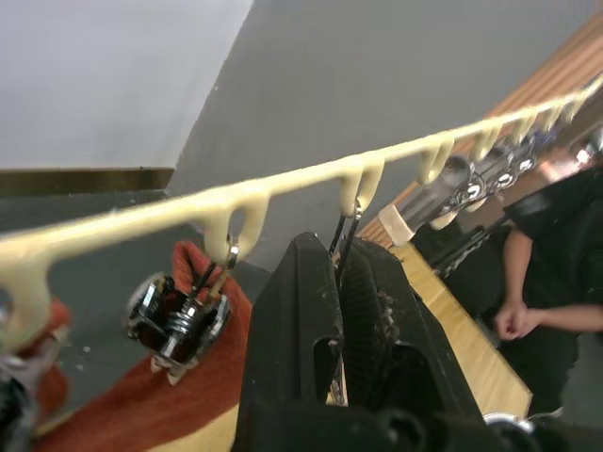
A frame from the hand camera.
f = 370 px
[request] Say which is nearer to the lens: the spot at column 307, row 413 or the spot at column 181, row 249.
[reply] the spot at column 307, row 413
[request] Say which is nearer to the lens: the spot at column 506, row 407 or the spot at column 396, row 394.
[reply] the spot at column 396, row 394
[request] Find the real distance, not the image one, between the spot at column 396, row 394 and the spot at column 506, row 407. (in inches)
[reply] 18.8 in
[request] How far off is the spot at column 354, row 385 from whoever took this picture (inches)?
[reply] 2.7 in
